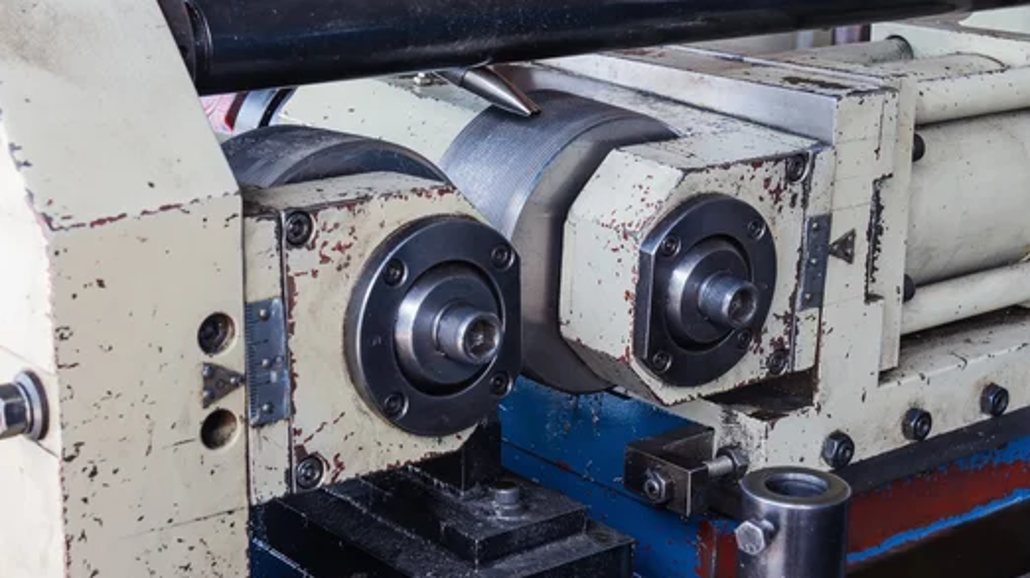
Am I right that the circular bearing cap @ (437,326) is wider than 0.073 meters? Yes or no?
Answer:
Yes.
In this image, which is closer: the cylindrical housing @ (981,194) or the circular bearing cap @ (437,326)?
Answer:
circular bearing cap
